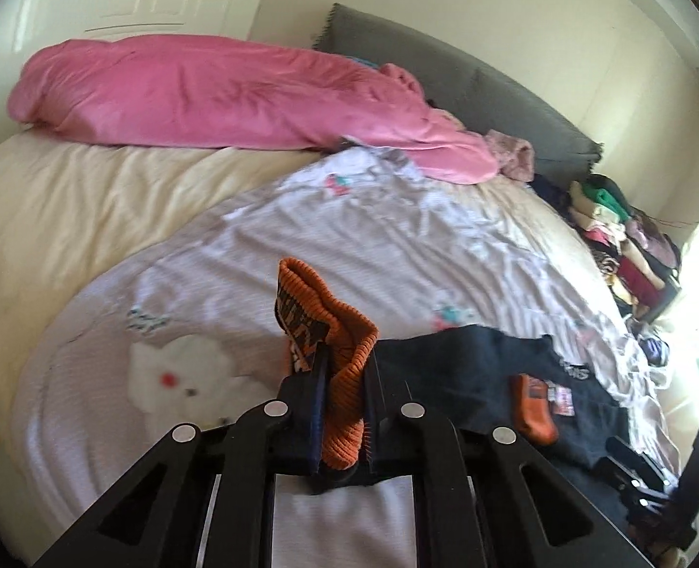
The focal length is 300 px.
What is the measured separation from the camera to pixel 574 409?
304 mm

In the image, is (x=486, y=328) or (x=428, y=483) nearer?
(x=428, y=483)

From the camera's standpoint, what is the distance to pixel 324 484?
170mm

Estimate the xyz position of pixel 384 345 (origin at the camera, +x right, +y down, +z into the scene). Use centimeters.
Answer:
(3.4, 5.8, 27.8)

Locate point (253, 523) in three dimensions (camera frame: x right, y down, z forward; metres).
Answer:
(-0.017, 0.043, 0.038)

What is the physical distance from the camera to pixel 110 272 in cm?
22.3

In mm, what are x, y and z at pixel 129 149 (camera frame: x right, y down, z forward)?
(-394, -241, 386)

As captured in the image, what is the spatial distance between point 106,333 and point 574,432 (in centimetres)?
52.0

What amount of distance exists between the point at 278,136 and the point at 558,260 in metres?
0.899

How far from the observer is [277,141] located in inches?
22.08

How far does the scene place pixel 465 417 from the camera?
8.89 inches

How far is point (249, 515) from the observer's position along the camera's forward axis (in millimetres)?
40

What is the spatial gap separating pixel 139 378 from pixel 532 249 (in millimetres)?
896

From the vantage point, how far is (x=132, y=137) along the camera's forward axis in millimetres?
391

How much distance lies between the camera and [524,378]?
0.981 feet

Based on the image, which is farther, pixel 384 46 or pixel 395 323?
pixel 384 46

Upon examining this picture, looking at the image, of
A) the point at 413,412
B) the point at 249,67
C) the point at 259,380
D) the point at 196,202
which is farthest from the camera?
the point at 249,67

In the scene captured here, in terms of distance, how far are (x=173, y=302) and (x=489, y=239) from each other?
0.574 m

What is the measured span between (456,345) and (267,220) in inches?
10.32

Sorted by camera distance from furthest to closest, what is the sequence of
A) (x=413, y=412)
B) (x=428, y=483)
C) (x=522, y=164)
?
(x=522, y=164) → (x=413, y=412) → (x=428, y=483)

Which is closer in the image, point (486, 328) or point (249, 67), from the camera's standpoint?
point (486, 328)

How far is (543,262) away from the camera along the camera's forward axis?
607 millimetres

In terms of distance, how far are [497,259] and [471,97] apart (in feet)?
5.424
